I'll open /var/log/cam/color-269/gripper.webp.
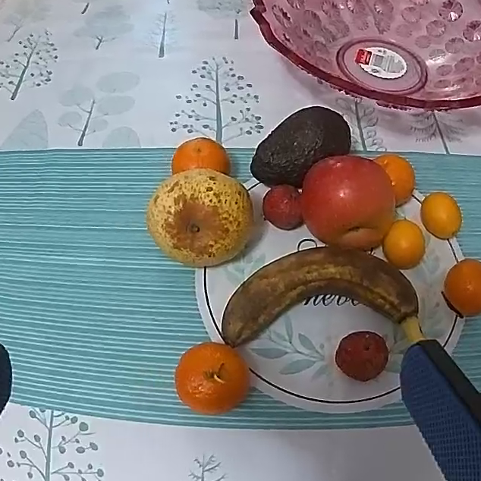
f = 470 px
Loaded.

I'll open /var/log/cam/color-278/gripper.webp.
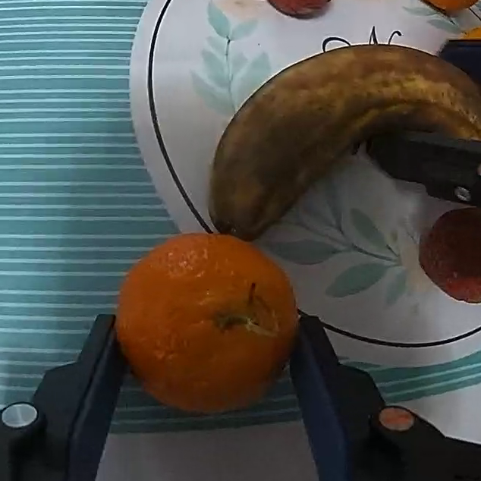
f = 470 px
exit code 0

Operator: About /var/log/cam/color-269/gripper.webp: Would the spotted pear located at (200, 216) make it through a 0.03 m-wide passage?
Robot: no
